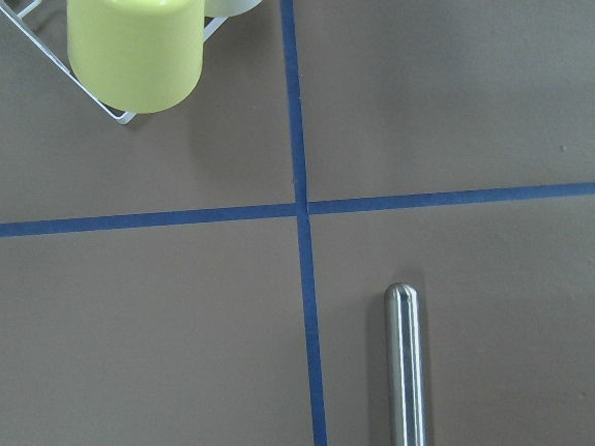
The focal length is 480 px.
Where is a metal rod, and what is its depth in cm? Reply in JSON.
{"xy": [405, 351], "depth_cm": 35.7}
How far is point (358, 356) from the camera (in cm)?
35.8
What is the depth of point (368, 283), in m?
0.36
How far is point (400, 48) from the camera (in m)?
0.36
